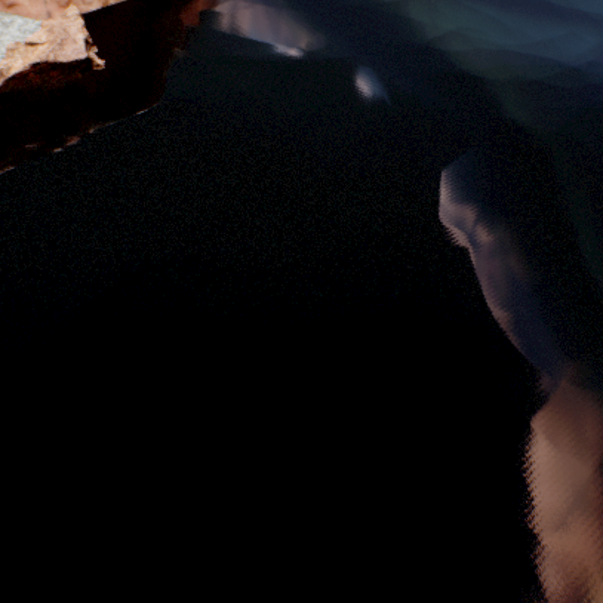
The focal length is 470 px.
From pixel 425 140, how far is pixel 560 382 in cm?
595

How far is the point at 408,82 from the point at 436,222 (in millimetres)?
4588

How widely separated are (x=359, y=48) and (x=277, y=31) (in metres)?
2.26

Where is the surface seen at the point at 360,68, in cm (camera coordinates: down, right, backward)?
(-610, 158, -1159)

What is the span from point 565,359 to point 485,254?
238 centimetres

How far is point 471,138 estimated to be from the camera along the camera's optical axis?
420 inches

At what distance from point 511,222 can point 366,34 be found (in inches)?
275

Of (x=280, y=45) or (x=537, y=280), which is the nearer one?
(x=537, y=280)

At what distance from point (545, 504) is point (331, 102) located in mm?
9075

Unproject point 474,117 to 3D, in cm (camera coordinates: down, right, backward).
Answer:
(-460, 437, -1102)

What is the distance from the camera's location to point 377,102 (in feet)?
36.2

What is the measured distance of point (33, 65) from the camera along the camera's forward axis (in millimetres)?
10123

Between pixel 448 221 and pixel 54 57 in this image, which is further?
pixel 54 57

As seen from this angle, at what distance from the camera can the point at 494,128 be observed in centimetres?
1089

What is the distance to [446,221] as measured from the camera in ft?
31.0

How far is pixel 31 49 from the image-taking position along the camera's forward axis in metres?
10.7

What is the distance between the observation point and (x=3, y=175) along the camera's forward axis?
9166 mm

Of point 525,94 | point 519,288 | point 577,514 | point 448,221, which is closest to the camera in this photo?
point 577,514

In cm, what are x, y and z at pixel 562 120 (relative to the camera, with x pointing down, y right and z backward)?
(-466, 676, -1119)

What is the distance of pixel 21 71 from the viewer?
10.1 m

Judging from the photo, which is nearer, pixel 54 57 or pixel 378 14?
pixel 54 57

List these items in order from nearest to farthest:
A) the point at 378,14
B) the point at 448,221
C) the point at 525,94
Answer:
the point at 448,221, the point at 525,94, the point at 378,14

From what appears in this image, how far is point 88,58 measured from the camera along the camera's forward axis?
10.5 meters
